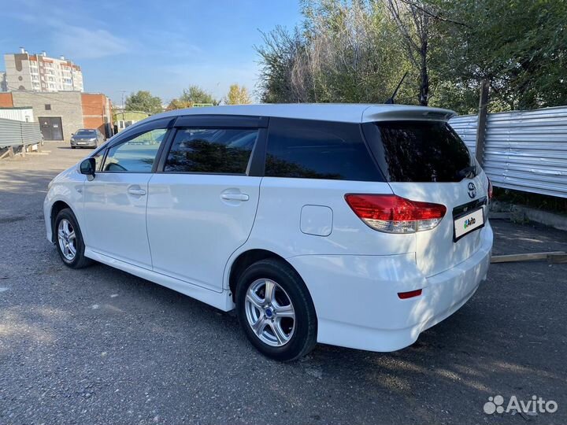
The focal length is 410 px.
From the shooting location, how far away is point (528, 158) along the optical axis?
686 cm

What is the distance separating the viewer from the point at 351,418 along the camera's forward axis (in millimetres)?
2416

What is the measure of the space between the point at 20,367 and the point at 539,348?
150 inches

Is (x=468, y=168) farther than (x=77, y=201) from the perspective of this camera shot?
No

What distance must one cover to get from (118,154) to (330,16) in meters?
14.3

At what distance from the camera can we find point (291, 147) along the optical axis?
288 centimetres

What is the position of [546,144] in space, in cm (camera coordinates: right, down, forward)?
(411, -107, 643)

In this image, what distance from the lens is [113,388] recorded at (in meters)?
2.67

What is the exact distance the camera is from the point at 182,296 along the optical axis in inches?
163

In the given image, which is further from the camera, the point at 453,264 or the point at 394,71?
the point at 394,71

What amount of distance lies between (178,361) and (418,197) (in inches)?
79.8

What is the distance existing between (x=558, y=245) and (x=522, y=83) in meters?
3.35

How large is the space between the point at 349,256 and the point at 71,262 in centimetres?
373

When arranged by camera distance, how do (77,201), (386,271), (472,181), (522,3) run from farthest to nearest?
1. (522,3)
2. (77,201)
3. (472,181)
4. (386,271)

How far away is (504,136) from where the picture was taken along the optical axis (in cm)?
739

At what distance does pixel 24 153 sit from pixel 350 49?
64.1 ft

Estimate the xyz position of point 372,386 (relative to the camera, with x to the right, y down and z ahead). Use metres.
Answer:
(0.59, 1.15, 2.73)

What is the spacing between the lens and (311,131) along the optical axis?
282cm

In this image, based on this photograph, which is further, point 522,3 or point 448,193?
point 522,3

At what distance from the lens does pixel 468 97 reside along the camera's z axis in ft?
27.1

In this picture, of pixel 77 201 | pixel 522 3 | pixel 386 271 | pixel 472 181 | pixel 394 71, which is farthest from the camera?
pixel 394 71

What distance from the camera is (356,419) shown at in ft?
7.89

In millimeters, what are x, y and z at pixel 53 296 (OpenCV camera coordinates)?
(-2276, 832, 4074)
